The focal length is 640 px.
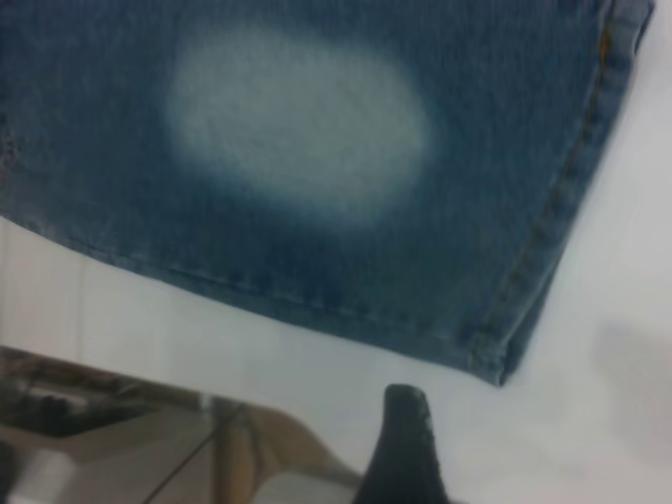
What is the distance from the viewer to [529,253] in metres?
0.31

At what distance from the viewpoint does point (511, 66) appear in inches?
12.39

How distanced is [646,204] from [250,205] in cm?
20.9

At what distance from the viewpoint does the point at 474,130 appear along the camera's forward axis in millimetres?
322

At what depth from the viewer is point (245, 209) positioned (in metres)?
0.38

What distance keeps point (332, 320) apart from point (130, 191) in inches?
6.28

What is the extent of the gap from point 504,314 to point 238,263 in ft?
0.51

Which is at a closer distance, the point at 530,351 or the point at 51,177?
the point at 530,351

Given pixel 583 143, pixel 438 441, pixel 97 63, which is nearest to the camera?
pixel 438 441

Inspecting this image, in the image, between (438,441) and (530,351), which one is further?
(530,351)

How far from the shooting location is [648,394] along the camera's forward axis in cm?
29.1

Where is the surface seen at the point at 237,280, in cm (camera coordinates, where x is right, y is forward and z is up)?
(-5.5, 37.9, -1.4)

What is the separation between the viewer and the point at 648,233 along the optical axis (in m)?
0.29

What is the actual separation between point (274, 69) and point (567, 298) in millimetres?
205

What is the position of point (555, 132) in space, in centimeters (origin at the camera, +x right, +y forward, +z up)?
(10.7, 30.6, 6.0)

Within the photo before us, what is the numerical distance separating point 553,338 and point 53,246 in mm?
330

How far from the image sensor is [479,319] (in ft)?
1.05

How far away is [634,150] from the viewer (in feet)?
0.97

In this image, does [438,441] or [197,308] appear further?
[197,308]

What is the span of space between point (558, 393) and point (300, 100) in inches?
8.18

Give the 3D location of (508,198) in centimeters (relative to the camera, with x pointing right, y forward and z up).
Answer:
(8.8, 31.5, 2.9)

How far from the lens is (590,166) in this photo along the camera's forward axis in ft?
0.99

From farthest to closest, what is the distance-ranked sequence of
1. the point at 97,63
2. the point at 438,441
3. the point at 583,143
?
the point at 97,63 > the point at 583,143 > the point at 438,441
